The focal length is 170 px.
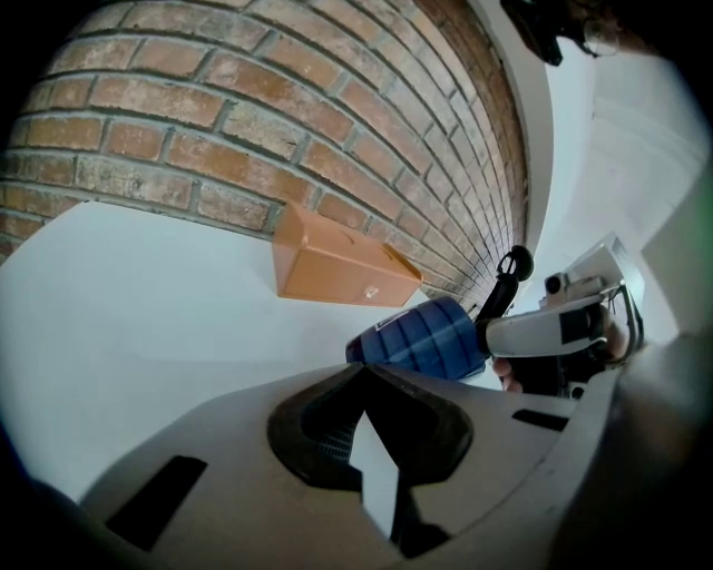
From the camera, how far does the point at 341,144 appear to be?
21.9 centimetres

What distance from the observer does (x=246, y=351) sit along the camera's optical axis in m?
0.115

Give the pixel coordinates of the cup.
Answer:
[430, 334]

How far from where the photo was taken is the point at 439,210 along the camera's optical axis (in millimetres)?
410

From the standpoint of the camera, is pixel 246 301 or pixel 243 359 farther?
pixel 246 301

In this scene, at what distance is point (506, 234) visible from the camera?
0.760 metres

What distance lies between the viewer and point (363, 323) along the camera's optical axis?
0.232m

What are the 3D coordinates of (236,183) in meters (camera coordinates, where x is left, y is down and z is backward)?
(0.175, -0.144, -0.188)

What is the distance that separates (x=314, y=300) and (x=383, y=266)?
11.4cm

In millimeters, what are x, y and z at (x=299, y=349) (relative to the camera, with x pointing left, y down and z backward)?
(56, 61, -146)

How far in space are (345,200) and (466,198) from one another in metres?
0.391

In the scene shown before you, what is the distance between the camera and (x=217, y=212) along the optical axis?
0.197 meters

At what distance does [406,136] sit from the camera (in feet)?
0.808

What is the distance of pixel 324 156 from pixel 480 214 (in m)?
0.585

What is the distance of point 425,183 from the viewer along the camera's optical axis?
0.333 metres

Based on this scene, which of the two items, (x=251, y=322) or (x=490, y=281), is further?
(x=490, y=281)

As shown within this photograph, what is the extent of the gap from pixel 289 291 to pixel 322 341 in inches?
2.65

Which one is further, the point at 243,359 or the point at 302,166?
the point at 302,166
